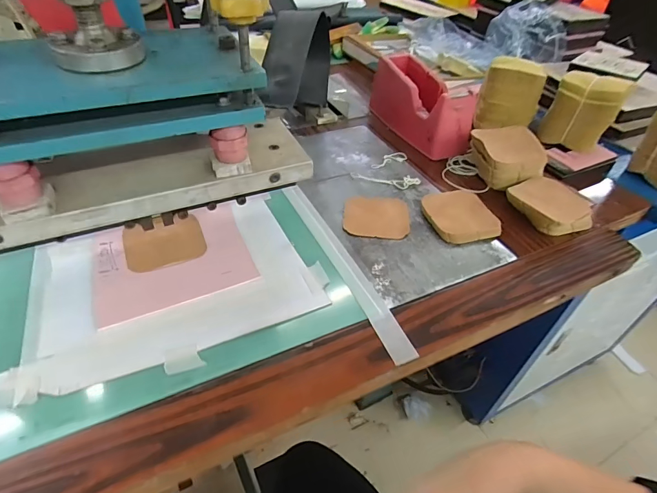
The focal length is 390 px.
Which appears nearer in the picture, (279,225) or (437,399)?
(279,225)

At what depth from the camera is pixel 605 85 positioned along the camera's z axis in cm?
51.2

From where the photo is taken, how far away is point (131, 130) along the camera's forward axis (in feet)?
0.990

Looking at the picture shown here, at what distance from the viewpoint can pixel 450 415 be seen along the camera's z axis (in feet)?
3.644

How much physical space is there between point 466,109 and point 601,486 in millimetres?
458

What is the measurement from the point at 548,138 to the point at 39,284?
2.200 ft

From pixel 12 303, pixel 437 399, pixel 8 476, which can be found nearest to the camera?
pixel 8 476

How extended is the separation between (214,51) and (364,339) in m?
0.274

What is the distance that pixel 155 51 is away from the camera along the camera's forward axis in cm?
31.5

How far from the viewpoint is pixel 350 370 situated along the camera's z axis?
0.335 metres

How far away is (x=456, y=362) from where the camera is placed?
960 millimetres

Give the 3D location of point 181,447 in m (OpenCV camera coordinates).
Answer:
(-0.107, 0.146, 0.285)

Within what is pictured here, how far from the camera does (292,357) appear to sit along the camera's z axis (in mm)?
343

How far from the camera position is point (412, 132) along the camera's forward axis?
2.002ft

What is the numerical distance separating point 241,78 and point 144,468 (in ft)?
0.951

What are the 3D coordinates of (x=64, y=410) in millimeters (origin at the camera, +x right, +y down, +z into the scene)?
(-201, 125, 299)

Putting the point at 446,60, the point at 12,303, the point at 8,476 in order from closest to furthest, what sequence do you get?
the point at 8,476, the point at 12,303, the point at 446,60

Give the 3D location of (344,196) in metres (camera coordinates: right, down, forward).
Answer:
(0.021, -0.066, 0.515)

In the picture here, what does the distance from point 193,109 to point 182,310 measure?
0.180 meters

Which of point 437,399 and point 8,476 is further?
point 437,399

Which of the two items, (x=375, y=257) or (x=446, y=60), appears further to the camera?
(x=446, y=60)

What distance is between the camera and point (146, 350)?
336 mm

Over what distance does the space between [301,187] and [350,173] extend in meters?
0.074
